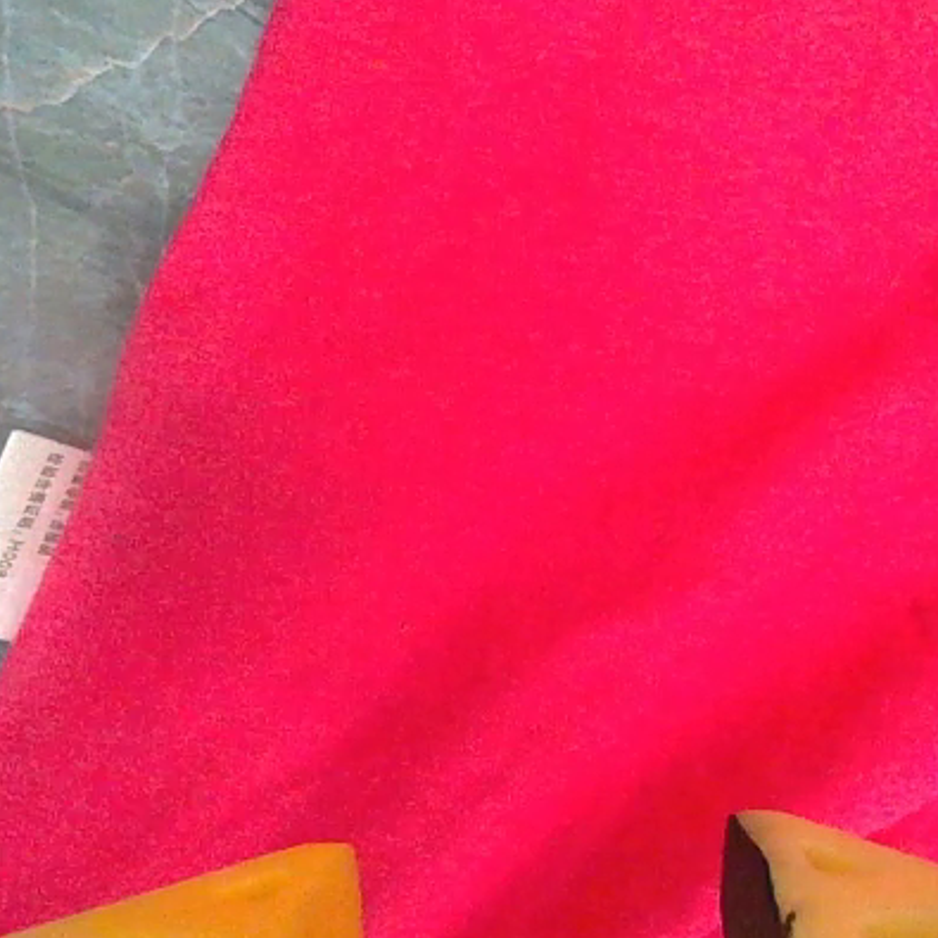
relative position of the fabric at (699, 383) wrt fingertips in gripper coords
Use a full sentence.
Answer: To bring the fingertips to the fabric, the gripper must move 25mm right, 27mm up and 73mm forward.
